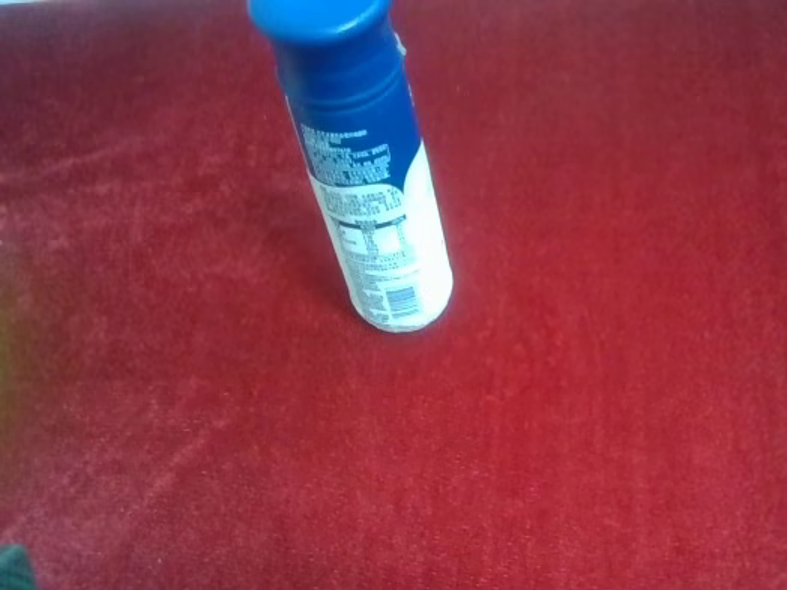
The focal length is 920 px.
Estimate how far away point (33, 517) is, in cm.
42.3
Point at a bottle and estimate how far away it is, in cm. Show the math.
Position in the image: (368, 182)
Opposite edges: (309, 174), (419, 134)
Apparent size = sqrt((419 - 309)^2 + (174 - 134)^2) = 117 px
Actual size: about 4.8 cm
Depth = focal length * actual size / apparent size = 920 * 4.8 / 117 = 37.7 cm
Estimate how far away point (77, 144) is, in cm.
55.6
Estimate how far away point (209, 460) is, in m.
0.430
